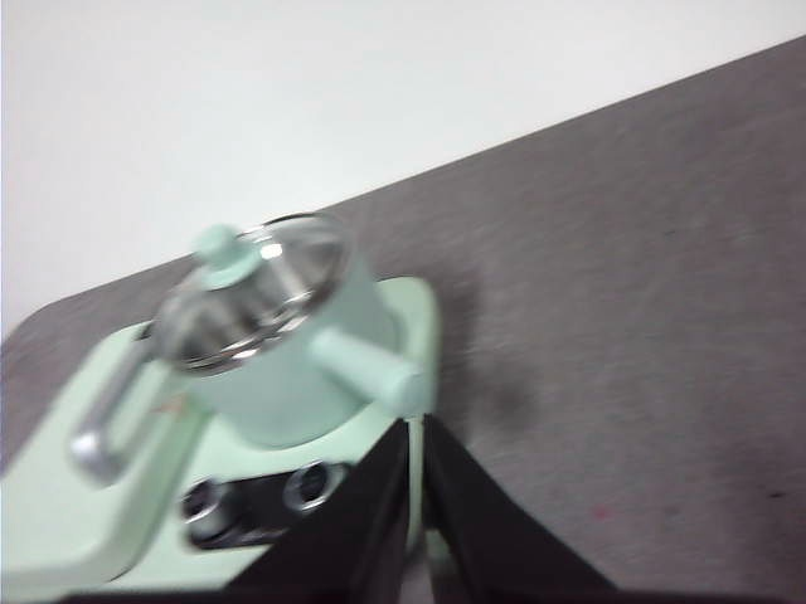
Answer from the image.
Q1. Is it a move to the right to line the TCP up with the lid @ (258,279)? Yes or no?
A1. No

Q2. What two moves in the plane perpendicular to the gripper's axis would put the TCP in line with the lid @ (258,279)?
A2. Left 10.7 centimetres; down 5.7 centimetres

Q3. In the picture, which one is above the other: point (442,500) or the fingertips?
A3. The fingertips

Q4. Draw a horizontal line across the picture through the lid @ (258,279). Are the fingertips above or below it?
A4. Below

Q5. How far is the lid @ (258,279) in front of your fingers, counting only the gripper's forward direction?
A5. ~26.8 centimetres

